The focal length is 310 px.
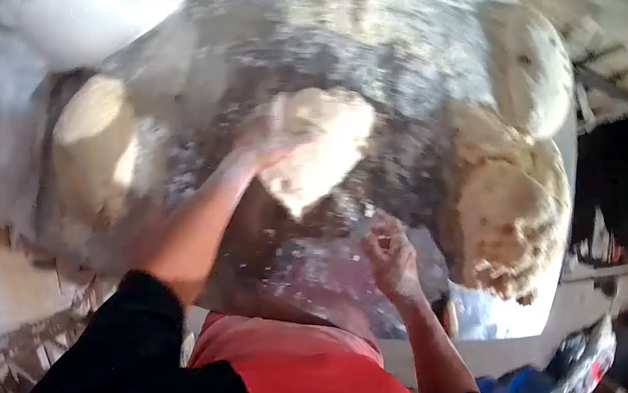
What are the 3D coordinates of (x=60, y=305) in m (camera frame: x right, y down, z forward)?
(-0.866, 0.418, 0.773)

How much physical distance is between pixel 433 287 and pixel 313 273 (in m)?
0.24

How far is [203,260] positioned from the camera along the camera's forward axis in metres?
0.36

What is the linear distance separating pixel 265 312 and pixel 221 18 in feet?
2.02

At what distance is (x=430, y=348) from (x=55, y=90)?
98.7 centimetres

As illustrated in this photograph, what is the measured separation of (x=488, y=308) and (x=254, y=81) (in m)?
0.71

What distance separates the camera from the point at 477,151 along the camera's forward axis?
1.725 feet

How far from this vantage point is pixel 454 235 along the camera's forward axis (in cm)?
57.8

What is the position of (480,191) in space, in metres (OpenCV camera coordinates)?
(0.298, -0.002, 0.500)

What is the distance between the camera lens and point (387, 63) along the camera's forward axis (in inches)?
22.38

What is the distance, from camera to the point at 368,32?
56.4 centimetres

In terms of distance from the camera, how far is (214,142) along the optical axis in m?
0.58

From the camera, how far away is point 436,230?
586mm

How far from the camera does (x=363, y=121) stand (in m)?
0.50

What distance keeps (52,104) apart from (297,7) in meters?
0.67

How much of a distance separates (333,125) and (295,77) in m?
0.17

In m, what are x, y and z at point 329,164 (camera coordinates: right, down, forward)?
(0.024, -0.051, 0.500)

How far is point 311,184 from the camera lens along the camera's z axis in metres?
0.50
